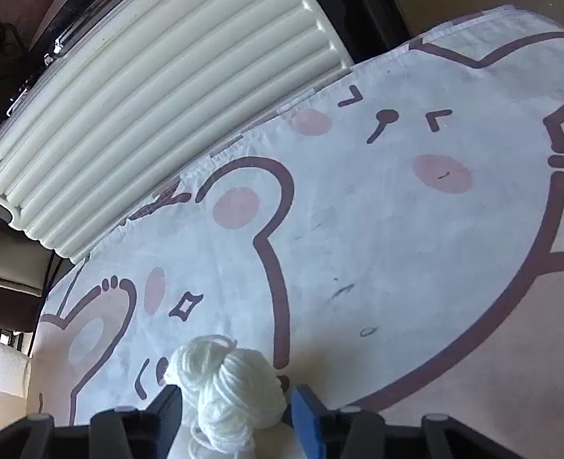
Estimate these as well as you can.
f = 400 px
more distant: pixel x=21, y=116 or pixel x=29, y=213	Pixel x=29, y=213
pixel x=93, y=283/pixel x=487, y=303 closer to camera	Pixel x=487, y=303
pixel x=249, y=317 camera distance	10.8in
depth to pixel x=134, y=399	11.3in
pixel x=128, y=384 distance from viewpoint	11.9in
